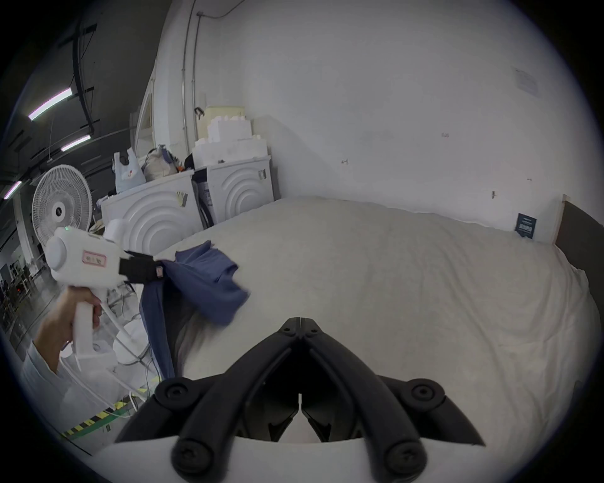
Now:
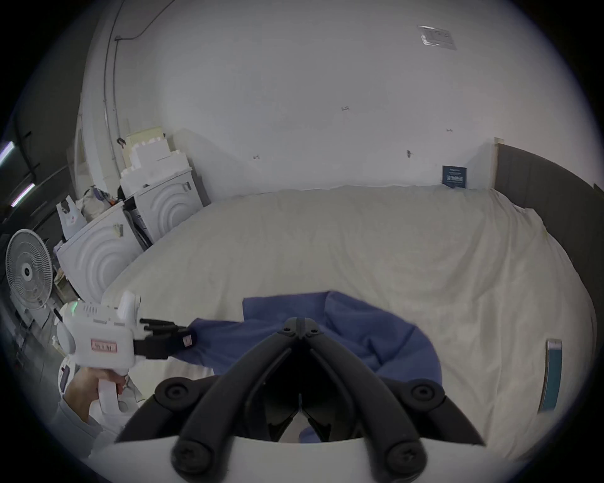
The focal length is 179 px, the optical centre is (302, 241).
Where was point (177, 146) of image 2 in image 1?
[257, 131]
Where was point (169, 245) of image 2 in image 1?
[241, 230]
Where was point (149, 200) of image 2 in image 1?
[221, 177]
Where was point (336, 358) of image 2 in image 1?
on the gripper
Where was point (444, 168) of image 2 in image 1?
[520, 216]
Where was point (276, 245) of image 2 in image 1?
[388, 261]
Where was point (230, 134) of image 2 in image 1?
[320, 132]
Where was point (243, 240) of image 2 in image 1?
[345, 246]
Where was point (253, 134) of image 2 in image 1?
[346, 138]
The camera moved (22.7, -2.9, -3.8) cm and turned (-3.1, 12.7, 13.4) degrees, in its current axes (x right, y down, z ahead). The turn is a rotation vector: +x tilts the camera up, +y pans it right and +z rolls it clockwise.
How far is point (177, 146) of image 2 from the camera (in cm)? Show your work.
Same point in image 1: (257, 131)
Lens distortion: too large to triangulate
Depth by eye ≈ 128.9 cm
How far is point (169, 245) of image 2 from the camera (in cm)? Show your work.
Same point in image 1: (241, 230)
Lens distortion: too large to triangulate
Depth by eye ≈ 76.3 cm
